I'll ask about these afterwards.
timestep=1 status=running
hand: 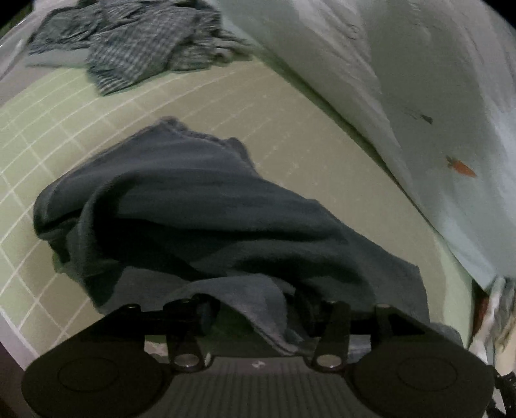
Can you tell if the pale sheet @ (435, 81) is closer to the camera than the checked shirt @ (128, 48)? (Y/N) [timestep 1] N.
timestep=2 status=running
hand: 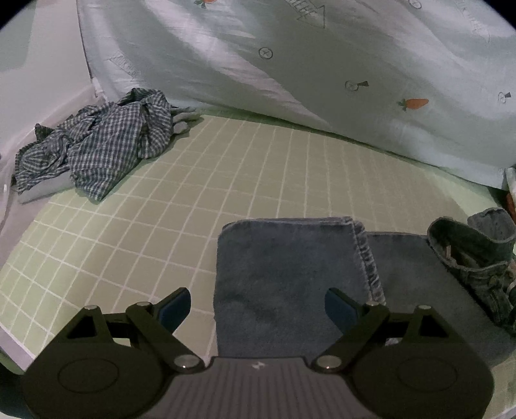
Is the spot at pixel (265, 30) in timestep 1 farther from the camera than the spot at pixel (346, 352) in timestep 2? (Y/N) Y.
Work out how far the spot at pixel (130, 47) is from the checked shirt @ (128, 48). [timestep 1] 0.2 cm.
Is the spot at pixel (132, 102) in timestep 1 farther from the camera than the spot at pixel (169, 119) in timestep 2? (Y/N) N.
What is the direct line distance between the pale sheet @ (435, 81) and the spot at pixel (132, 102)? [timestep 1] 46.5 cm.
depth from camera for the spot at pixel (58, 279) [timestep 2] 22.4 cm.
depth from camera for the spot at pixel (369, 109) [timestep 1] 38.1 cm.
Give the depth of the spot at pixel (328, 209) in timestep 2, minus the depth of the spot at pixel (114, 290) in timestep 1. 18.9 cm.
